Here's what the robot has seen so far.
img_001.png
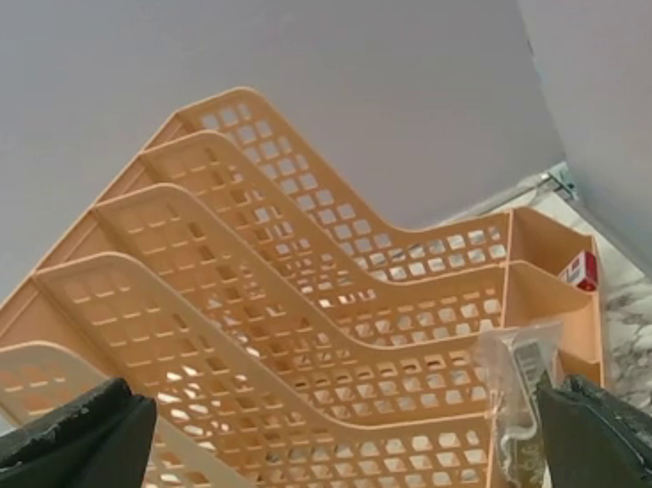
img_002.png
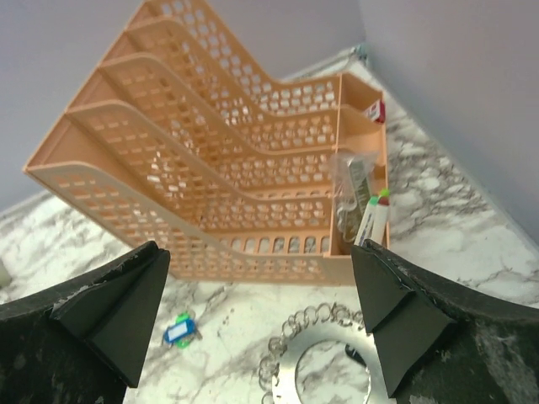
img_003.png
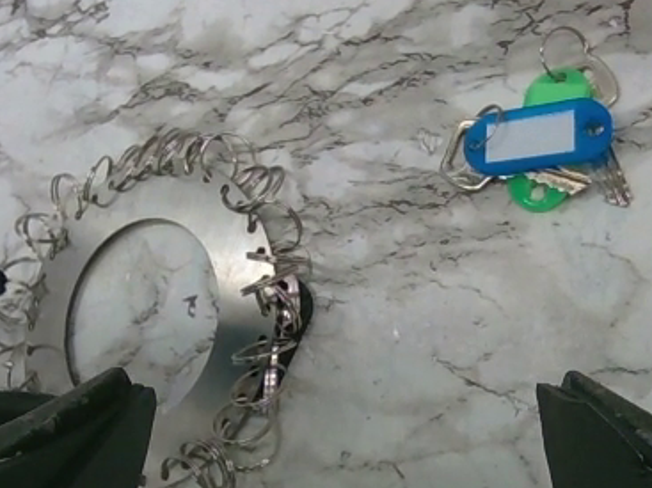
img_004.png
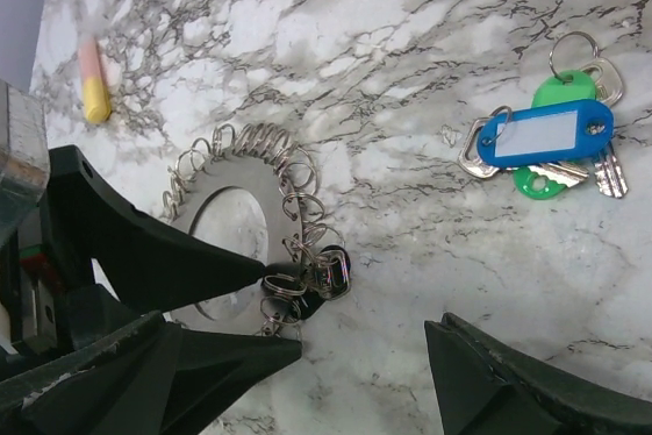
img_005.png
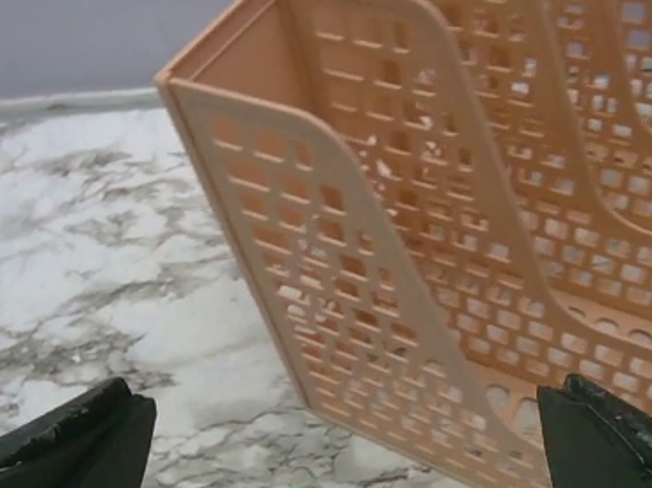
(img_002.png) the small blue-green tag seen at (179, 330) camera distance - 0.460 m
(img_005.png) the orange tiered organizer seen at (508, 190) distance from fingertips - 0.213 m
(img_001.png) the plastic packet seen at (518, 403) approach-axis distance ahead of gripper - 0.148 m
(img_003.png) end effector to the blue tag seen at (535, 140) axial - 0.103 m
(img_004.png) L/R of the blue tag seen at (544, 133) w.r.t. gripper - right
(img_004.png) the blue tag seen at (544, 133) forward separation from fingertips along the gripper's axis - 0.066 m
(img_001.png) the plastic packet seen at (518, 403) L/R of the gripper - right
